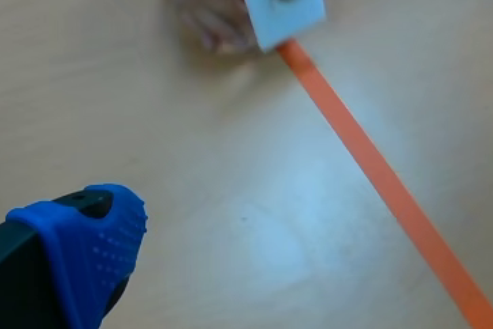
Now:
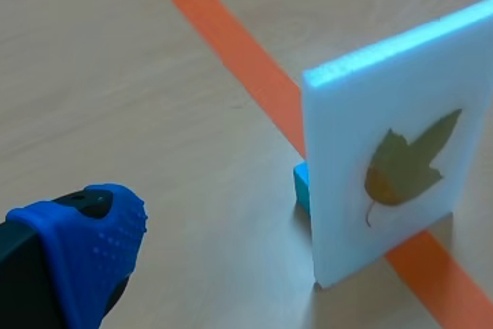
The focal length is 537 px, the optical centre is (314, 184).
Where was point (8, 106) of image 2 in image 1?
[142, 27]
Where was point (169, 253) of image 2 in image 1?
[226, 103]
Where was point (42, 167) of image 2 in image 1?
[162, 59]
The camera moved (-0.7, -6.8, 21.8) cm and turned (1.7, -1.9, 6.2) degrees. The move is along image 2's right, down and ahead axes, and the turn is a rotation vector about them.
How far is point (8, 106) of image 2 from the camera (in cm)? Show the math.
Same point in image 1: (142, 27)
Lens distortion: small
Without the rotation = (142, 27) rotated by (-1.7, 1.9, -6.2) degrees = (148, 64)
Disparity in x = 148 − 8 = 140 px
Pixels from centre = 148 − 314 = -166 px
Depth = (focal length × move right − pixels from centre × move ahead) / disparity = (537 × (-0.7) − (-166) × 21.8) / 140 = (-375.9 − (-3618.8)) / 140 = 3242.9 / 140 = 23.2 cm
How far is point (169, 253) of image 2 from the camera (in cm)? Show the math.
Same point in image 1: (226, 103)
Lens distortion: small
Without the rotation = (226, 103) rotated by (-1.7, 1.9, -6.2) degrees = (237, 128)
Disparity in y = 128 − 253 = -125 px
Pixels from centre = 128 − 184 = -56 px
Depth = (focal length × move down − pixels from centre × move ahead) / disparity = (537 × (-6.8) − (-56) × 21.8) / (-125) = (-3651.6 − (-1220.8)) / (-125) = -2430.8 / (-125) = 19.4 cm
